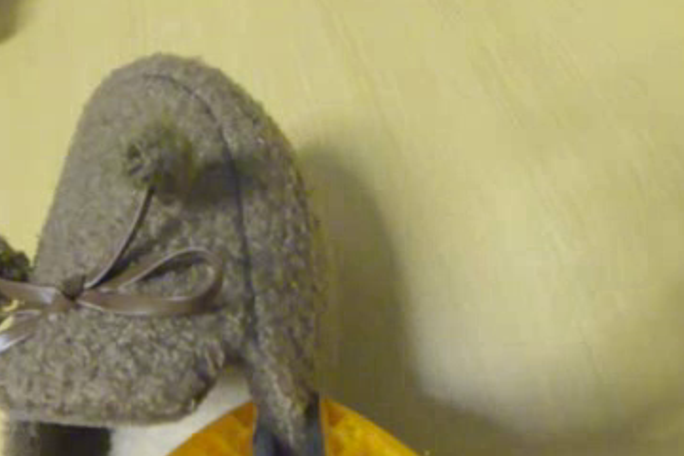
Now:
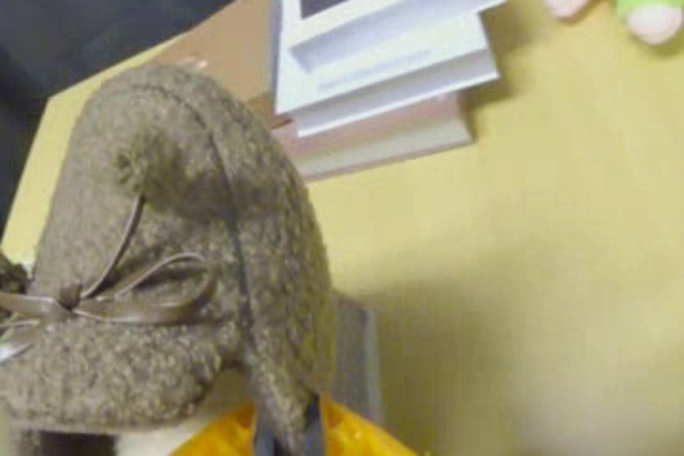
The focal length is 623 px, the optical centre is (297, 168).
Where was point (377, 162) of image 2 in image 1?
out of view
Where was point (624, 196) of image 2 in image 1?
[50, 132]
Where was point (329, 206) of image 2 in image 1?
out of view
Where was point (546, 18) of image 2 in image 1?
out of view
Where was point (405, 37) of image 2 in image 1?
out of view
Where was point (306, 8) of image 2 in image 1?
out of view
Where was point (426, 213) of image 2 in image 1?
out of view
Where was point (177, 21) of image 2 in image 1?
out of view
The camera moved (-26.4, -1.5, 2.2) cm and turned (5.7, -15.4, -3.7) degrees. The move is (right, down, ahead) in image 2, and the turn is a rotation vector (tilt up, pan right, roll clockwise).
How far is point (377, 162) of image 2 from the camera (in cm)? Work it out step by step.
Match in image 1: out of view, so can't triangulate
Depth by eye ≈ 47.9 cm
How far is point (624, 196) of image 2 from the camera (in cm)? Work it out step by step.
Match in image 1: (50, 132)
Lens distortion: too large to triangulate
Depth by eye ≈ 37.0 cm
